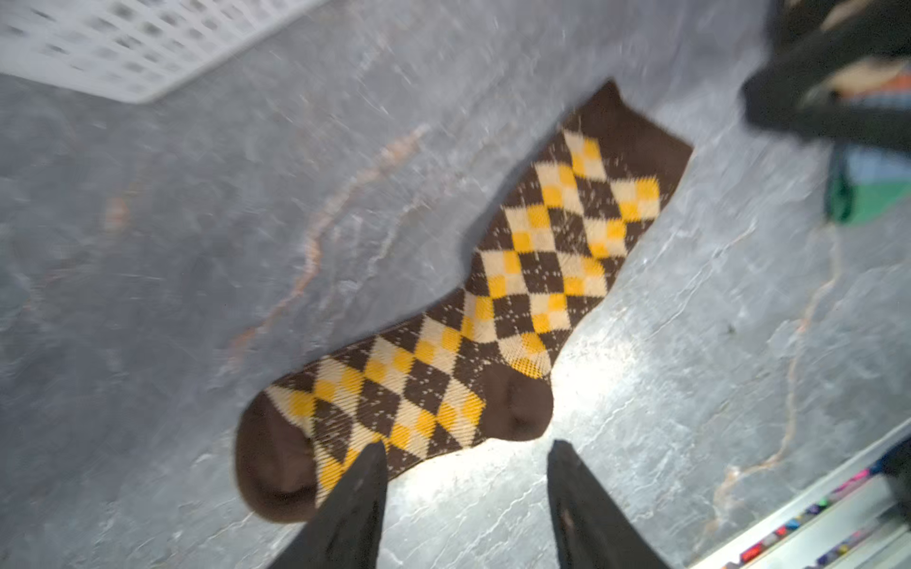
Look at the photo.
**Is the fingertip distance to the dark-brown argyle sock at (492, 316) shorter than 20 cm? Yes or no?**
yes

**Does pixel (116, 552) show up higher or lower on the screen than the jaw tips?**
lower

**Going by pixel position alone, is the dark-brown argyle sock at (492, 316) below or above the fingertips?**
above

